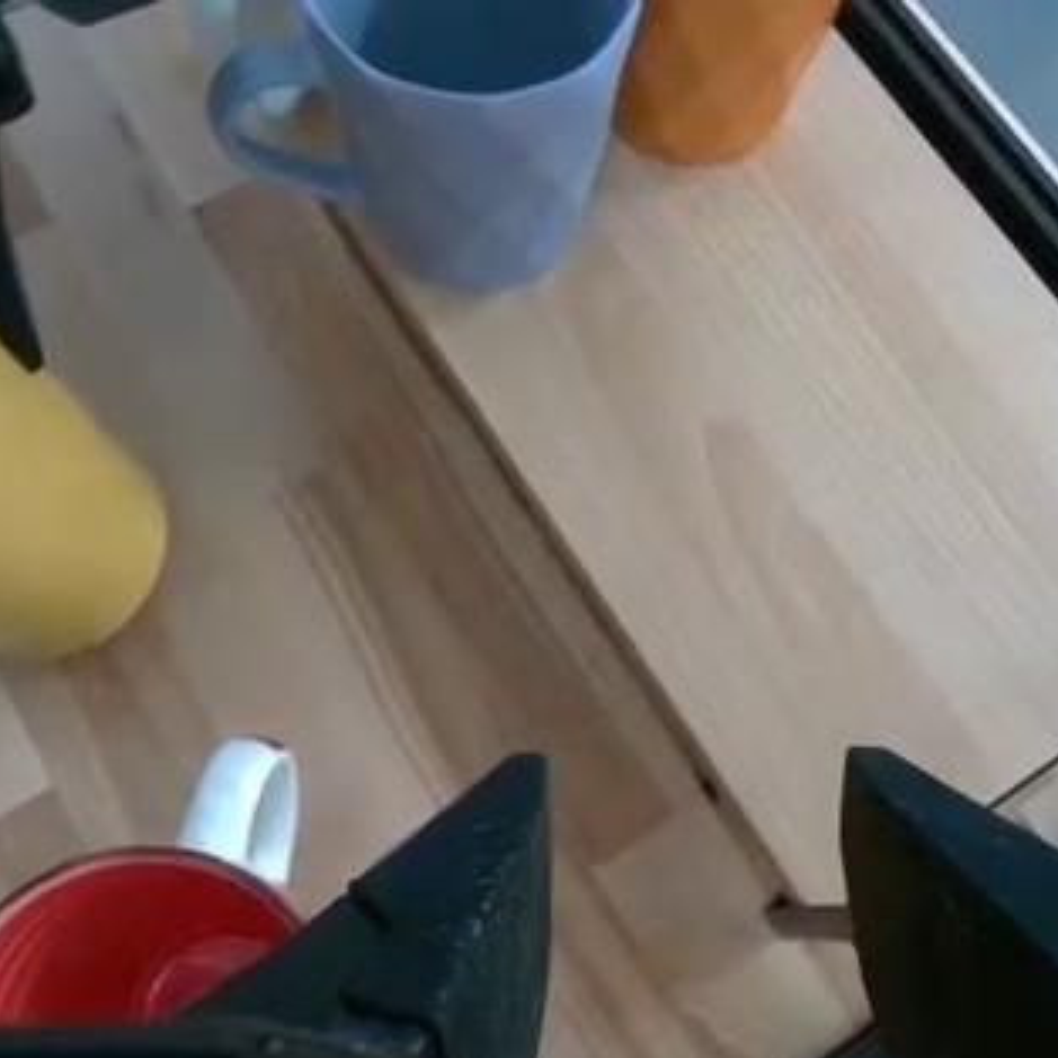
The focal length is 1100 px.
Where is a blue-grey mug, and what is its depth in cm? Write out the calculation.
Position in the image: (464, 167)
Edge pixels: (224, 145), (606, 145)
Span in pixels = 606 - 224 = 382 px
Actual span: about 10.4 cm
Depth = focal length * actual span / span in pixels = 1100 * 10.4 / 382 = 29.9 cm
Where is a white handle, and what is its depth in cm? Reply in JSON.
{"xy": [238, 823], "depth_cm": 26.1}
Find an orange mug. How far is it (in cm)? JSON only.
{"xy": [721, 62], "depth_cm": 33.3}
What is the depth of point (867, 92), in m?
0.399
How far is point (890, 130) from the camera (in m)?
0.396
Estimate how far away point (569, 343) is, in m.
0.359
